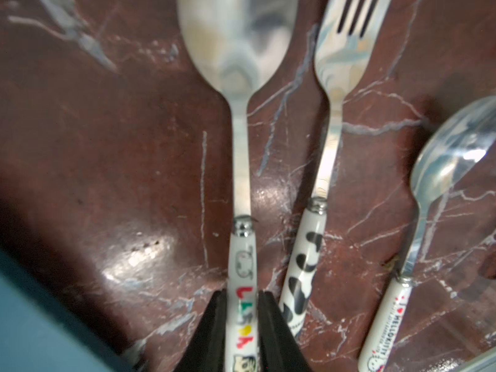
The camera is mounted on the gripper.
(1) If we cropped this photo down to only its right half, would the fork at pixel [353, 18] still be in it?
Solution: Yes.
(2) Would sliding the spoon at pixel [464, 137] rightward in the image start closing the horizontal gap to the fork at pixel [353, 18]?
Solution: No.
(3) If you spun the picture half a turn, which of the fork at pixel [353, 18] or the spoon at pixel [464, 137] would sit higher in the frame?
Solution: The spoon.
(4) If the gripper shifted slightly left, as seen from its camera, would its distance to the spoon at pixel [464, 137] become smaller or larger?
Solution: Larger.
